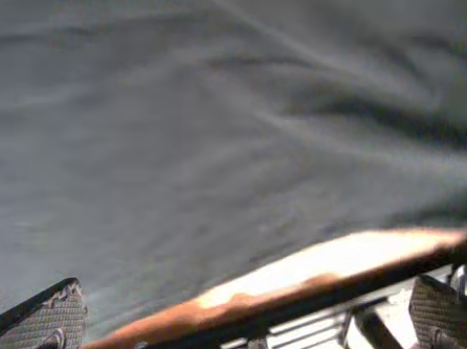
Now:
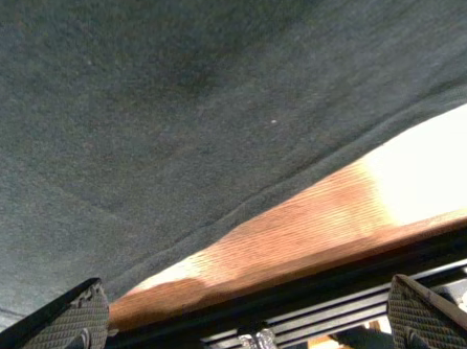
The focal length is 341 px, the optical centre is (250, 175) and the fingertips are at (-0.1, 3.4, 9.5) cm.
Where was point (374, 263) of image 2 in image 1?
[337, 292]
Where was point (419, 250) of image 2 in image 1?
[361, 285]
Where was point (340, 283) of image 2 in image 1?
[317, 305]
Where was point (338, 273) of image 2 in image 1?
[316, 298]
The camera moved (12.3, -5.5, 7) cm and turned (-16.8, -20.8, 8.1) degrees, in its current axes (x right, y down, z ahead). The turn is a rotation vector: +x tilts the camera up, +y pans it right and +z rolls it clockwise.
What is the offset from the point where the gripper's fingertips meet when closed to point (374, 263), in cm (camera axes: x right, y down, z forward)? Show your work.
In image 1: (337, 292)
Lens distortion: small
Without the rotation = (337, 292) rotated by (16.8, 20.8, -8.1) degrees = (492, 174)
Parallax in x = 492 - 374 = 118 px
Pixels from centre = 492 - 250 = 242 px
Depth = (focal length * move right - pixels from centre * move ahead) / parallax = (341 * 12.3 - 242 * 7) / 118 = (4194.3 - 1694) / 118 = 2500.3 / 118 = 21.2 cm
Right of the camera = (x - centre x) * depth / focal length = (374 - 250) * 21.2 / 341 = 7.7 cm
Down from the camera = (y - centre y) * depth / focal length = (263 - 175) * 21.2 / 341 = 5.5 cm
Offset = (right, down, depth) - fingertips = (7.7, 5.5, 21.2) - (-0.1, 3.4, 9.5) = (7.8, 2.1, 11.7) cm
Between the fingers? no
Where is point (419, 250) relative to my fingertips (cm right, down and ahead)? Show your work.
In image 1: (361, 285)
Lens distortion: small
Without the rotation = (361, 285) rotated by (16.8, 20.8, -8.1) degrees = (525, 164)
Parallax in x = 525 - 419 = 106 px
Pixels from centre = 525 - 250 = 275 px
Depth = (focal length * move right - pixels from centre * move ahead) / parallax = (341 * 12.3 - 275 * 7) / 106 = (4194.3 - 1925) / 106 = 2269.3 / 106 = 21.4 cm
Right of the camera = (x - centre x) * depth / focal length = (419 - 250) * 21.4 / 341 = 10.6 cm
Down from the camera = (y - centre y) * depth / focal length = (250 - 175) * 21.4 / 341 = 4.7 cm
Offset = (right, down, depth) - fingertips = (10.6, 4.7, 21.4) - (-0.1, 3.4, 9.5) = (10.7, 1.3, 11.9) cm
Between the fingers? no
